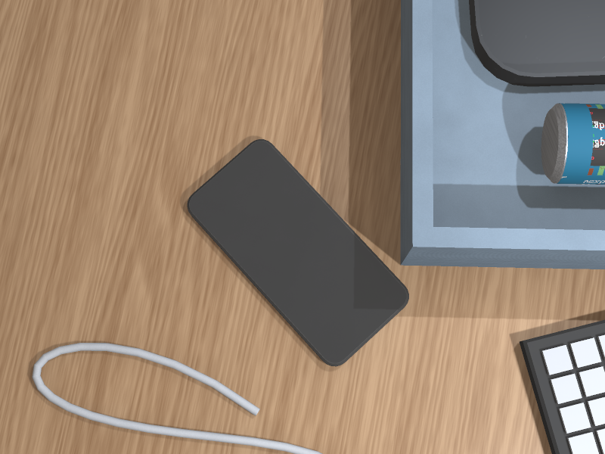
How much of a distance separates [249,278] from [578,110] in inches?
9.50

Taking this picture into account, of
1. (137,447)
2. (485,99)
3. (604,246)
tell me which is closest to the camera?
(604,246)

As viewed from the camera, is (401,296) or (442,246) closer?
(442,246)

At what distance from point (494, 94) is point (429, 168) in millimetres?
117

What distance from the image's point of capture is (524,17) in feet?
2.18

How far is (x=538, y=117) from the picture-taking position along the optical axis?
654mm

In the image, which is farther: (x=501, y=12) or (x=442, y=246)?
(x=501, y=12)

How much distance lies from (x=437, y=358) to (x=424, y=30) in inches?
8.43

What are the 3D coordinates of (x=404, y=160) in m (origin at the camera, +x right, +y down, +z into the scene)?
(0.068, -0.044, 0.622)

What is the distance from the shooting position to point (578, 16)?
0.67 metres

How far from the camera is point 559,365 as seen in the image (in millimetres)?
608

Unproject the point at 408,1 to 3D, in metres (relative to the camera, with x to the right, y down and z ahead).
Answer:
(0.070, -0.148, 0.617)

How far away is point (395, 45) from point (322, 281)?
0.18 meters

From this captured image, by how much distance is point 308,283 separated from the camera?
628 mm

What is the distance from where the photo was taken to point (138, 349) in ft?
2.04

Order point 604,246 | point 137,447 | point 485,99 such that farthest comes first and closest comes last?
point 485,99
point 137,447
point 604,246

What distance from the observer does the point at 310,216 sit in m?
0.64

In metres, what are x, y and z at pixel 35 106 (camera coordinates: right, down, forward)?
(-0.188, -0.085, 0.660)

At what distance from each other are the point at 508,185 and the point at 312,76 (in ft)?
0.51

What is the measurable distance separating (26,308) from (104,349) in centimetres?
6.2

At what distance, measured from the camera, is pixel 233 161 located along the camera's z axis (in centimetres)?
64.4

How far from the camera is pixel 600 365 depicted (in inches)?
24.04
